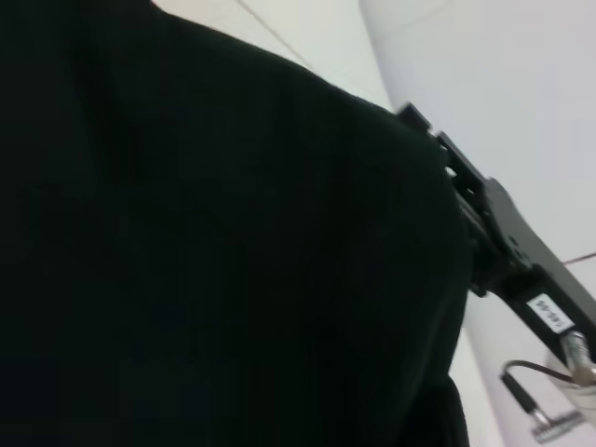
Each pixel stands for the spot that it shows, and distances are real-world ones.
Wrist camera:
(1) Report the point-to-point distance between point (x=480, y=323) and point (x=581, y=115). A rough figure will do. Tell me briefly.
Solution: Close to 0.26 m.
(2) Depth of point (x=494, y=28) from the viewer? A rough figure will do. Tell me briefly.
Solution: Estimated at 0.69 m.
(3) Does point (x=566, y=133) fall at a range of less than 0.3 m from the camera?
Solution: no
